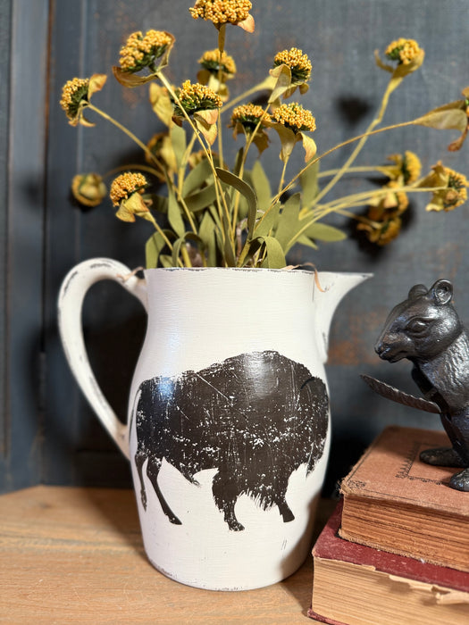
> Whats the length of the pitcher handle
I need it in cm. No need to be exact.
About 14 cm
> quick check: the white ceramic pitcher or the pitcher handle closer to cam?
The white ceramic pitcher
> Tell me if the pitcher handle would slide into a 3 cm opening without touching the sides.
Nope
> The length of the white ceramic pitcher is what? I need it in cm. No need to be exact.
About 20 cm
